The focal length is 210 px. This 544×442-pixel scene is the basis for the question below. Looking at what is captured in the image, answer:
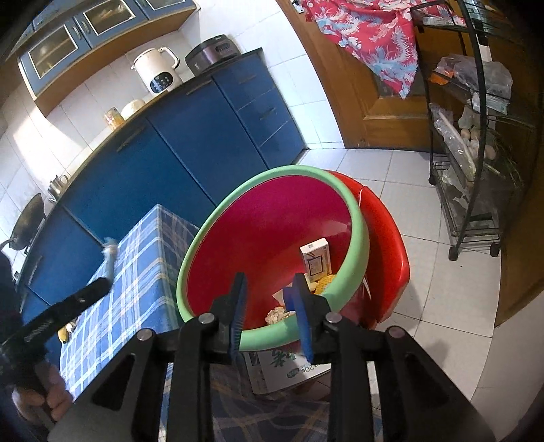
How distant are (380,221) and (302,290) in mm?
187

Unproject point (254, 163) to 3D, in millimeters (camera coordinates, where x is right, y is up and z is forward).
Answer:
(-89, 332, 1087)

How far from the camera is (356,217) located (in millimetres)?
191

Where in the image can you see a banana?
(62, 335)

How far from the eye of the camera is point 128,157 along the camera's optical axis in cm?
62.6

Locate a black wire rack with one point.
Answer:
[475, 136]

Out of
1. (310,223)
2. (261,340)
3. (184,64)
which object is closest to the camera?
(261,340)

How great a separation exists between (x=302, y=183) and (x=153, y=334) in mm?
267

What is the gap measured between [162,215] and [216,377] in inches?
14.11

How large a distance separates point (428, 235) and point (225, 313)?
820 millimetres

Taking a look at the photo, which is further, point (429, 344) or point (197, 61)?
point (197, 61)

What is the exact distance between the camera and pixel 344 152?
119.1cm

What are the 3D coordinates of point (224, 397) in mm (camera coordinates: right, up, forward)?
(-49, -183, 161)

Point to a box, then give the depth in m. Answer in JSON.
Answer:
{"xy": [316, 259], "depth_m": 0.374}

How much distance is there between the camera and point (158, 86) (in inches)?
28.63

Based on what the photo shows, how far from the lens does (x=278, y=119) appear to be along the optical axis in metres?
1.16

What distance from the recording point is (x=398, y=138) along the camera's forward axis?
916mm

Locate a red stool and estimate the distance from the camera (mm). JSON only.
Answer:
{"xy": [384, 251], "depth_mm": 226}

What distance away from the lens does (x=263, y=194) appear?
332mm

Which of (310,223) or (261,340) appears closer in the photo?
(261,340)

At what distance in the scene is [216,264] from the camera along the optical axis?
0.33 m
